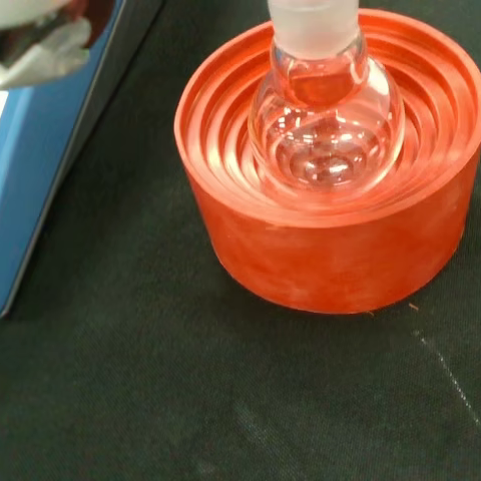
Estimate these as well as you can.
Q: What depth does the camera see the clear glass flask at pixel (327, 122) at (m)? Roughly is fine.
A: 0.18 m
